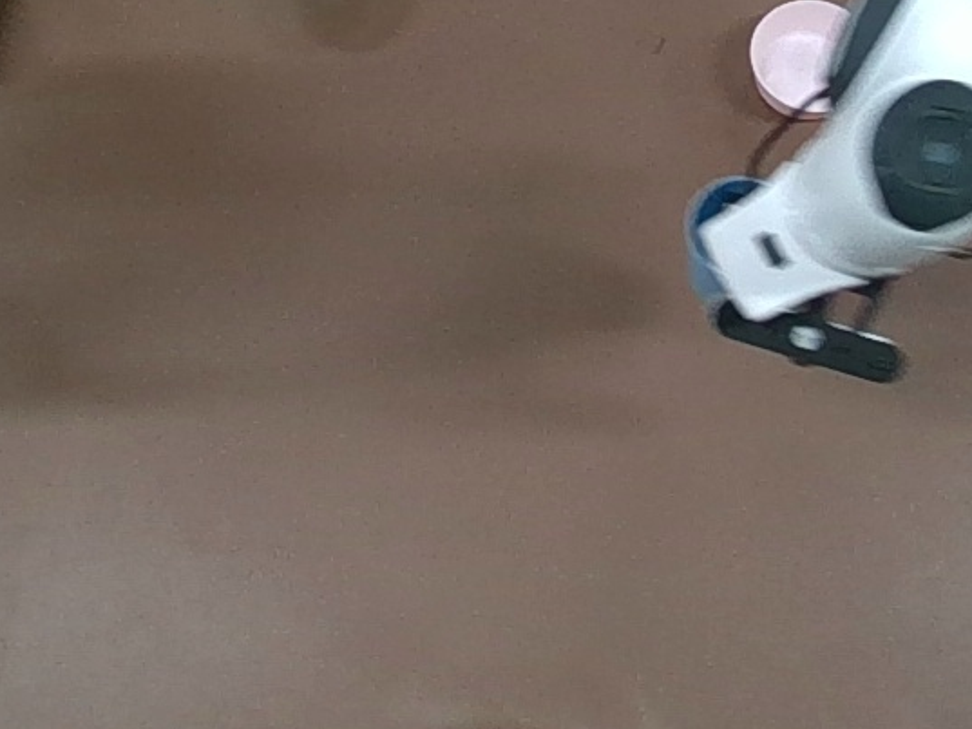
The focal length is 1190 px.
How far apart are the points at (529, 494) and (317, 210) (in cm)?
33.6
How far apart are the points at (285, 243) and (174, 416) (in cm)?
18.8
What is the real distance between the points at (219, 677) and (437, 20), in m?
0.64
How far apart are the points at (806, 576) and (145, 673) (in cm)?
56.3
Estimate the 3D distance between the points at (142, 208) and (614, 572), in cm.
55.9
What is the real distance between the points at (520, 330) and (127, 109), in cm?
45.4
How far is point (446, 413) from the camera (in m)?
1.08
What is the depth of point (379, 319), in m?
1.11
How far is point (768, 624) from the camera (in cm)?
100.2
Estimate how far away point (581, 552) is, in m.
1.03
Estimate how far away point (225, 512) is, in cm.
104.8
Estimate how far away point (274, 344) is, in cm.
110.3
